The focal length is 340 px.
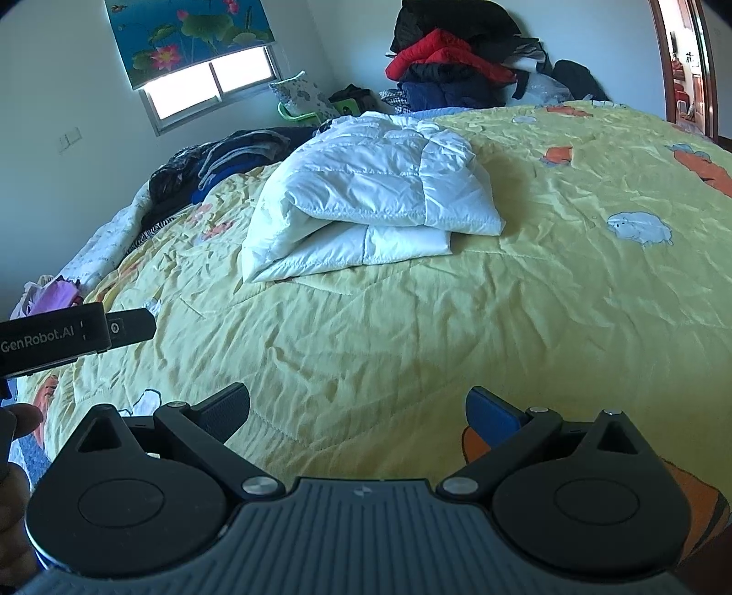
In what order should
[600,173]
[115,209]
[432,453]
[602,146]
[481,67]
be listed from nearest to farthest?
[432,453] < [600,173] < [602,146] < [481,67] < [115,209]

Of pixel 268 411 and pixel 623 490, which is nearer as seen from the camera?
pixel 623 490

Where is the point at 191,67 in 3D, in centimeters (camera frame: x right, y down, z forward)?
(-120.5, -167.3, 170.3)

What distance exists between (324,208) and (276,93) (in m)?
2.268

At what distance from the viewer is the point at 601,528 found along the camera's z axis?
0.038 m

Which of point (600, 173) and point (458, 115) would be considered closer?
point (600, 173)

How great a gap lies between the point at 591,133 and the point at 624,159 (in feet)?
0.507

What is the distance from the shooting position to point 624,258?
215 mm

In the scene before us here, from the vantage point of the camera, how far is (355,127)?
1.305 feet

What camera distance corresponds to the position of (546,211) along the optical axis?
0.300 meters

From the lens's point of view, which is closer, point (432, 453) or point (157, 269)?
point (432, 453)

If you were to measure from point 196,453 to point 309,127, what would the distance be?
4.348ft

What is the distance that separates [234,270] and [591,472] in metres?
0.419

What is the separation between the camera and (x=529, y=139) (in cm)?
49.6

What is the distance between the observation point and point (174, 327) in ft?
1.135

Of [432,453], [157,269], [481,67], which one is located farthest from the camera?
[481,67]

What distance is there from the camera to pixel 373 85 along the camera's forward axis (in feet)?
7.715

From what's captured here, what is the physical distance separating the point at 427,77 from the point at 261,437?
1735mm

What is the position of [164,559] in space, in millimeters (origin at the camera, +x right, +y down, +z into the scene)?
(-30, 38, 34)

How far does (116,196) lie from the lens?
5.374ft

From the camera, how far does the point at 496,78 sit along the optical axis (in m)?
1.339

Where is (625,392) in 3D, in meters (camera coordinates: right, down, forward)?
(0.147, 0.048, 0.143)

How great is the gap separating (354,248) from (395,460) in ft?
0.647
